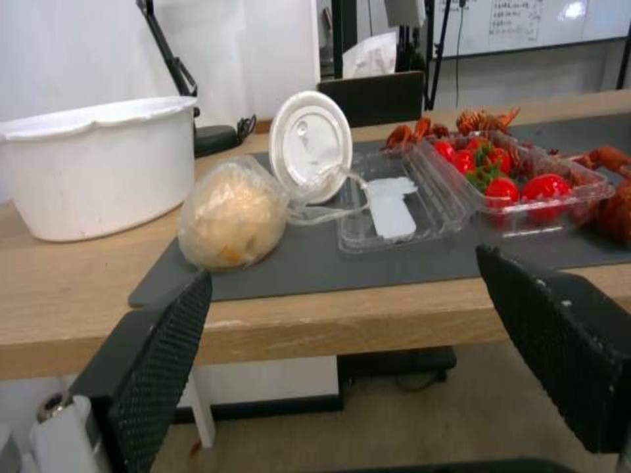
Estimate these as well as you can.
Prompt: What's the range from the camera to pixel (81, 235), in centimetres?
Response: Estimated at 34.0 cm.

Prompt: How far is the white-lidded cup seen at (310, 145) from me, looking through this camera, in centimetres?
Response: Around 33.4 cm.

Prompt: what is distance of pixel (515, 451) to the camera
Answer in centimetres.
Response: About 93.0 cm.

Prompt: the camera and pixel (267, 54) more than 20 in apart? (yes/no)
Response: Yes.

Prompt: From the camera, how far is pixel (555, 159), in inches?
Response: Maybe 11.5 in.

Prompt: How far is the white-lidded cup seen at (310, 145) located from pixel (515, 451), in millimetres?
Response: Roughly 1003 mm.

